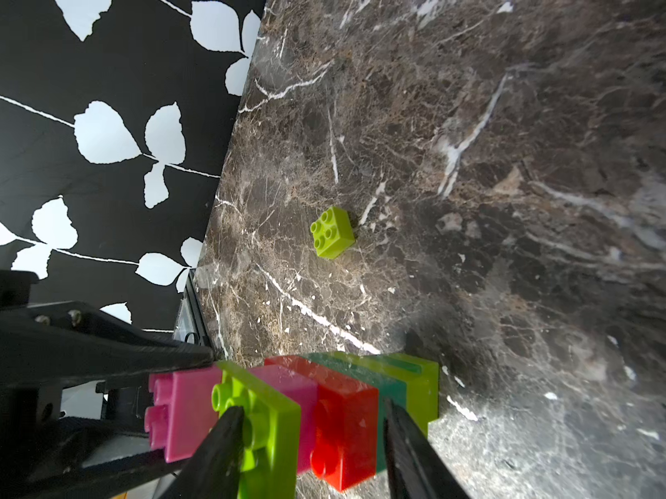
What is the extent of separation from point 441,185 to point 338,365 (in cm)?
12.8

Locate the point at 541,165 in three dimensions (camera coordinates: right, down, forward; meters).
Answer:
(0.106, -0.040, 0.154)

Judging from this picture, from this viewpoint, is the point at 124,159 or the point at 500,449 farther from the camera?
the point at 124,159

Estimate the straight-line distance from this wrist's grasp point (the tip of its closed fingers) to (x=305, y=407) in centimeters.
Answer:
1.9

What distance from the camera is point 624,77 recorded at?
0.136 meters

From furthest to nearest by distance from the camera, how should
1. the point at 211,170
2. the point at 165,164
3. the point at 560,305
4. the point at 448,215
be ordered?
1. the point at 211,170
2. the point at 165,164
3. the point at 448,215
4. the point at 560,305

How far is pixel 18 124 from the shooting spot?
0.409m

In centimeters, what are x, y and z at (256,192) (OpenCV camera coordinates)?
(-11.7, -8.0, 41.5)

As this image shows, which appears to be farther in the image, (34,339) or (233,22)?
(233,22)

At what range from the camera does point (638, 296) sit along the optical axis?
4.82 inches

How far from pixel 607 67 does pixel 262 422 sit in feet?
0.670

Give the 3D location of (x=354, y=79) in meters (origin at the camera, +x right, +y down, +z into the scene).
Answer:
(0.020, -0.153, 0.278)

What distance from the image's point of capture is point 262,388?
10.0 centimetres

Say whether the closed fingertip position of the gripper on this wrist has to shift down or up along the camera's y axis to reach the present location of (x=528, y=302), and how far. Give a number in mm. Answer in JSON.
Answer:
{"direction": "up", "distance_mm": 28}

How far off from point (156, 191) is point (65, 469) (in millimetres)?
547

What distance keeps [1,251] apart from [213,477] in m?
0.690

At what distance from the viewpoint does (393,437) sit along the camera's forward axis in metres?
0.081

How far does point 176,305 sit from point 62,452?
62.3cm

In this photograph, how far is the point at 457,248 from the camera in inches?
7.05

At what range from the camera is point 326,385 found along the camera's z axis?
119 millimetres

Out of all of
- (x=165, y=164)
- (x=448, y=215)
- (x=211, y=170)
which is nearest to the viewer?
(x=448, y=215)

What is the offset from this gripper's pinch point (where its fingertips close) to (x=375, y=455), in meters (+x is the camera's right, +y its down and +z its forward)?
(0.024, 0.027, 0.022)

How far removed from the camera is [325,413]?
11.1 centimetres

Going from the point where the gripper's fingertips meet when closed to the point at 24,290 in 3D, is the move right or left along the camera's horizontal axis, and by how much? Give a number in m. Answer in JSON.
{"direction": "left", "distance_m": 0.145}

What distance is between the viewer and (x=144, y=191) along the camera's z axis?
542mm

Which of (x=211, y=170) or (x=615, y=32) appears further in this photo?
(x=211, y=170)

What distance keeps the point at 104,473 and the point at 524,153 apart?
0.783 feet
